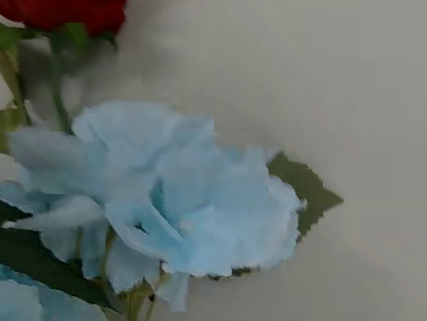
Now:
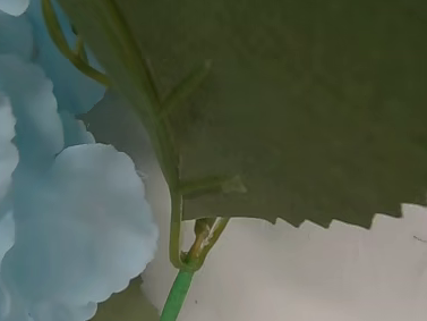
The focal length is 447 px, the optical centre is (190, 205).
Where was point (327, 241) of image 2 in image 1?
out of view
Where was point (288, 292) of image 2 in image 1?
out of view
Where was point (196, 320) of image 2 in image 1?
out of view
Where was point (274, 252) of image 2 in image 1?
out of view
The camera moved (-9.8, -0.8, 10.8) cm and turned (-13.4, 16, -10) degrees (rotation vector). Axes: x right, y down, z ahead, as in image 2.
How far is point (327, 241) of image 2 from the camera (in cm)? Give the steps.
In image 1: out of view, so can't triangulate
Depth ≈ 14.6 cm
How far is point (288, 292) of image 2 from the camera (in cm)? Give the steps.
In image 1: out of view, so can't triangulate
Depth ≈ 15.1 cm
